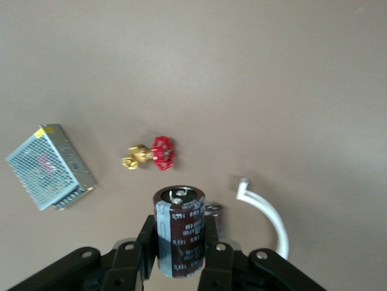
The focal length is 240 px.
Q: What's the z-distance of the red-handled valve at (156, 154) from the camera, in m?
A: About 0.329 m.
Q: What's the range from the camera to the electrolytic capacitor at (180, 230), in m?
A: 0.126 m from the camera.
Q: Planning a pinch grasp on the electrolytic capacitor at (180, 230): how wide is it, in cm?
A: I'd put it at 2.7 cm.
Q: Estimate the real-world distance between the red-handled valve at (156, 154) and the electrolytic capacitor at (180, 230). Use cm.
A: Around 21.1 cm.
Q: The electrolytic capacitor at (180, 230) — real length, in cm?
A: Somewhere around 5.3 cm.
